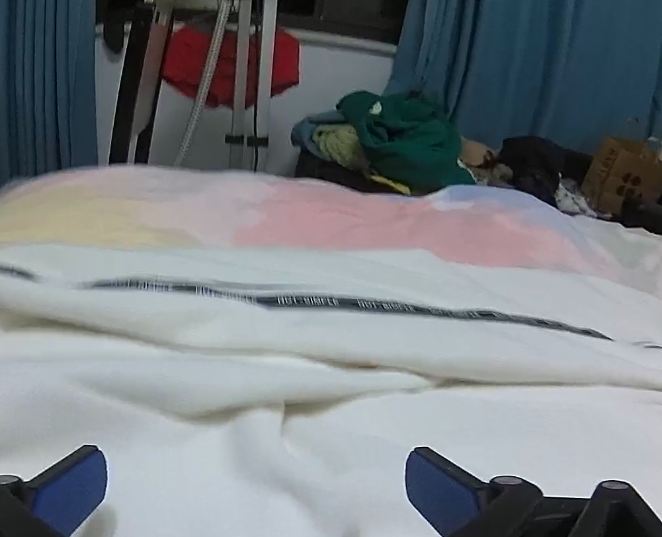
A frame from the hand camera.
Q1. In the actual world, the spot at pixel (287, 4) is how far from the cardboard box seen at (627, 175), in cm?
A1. approx 148.7 cm

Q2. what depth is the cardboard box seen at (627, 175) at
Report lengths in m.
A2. It's about 1.721 m away.

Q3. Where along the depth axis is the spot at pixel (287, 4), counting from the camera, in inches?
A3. Roughly 68.9 in from the viewpoint.

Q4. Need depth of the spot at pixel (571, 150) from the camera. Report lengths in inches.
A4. It's about 75.1 in away.

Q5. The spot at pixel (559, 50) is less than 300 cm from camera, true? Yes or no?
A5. yes

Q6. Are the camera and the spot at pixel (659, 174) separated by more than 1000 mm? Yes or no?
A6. yes

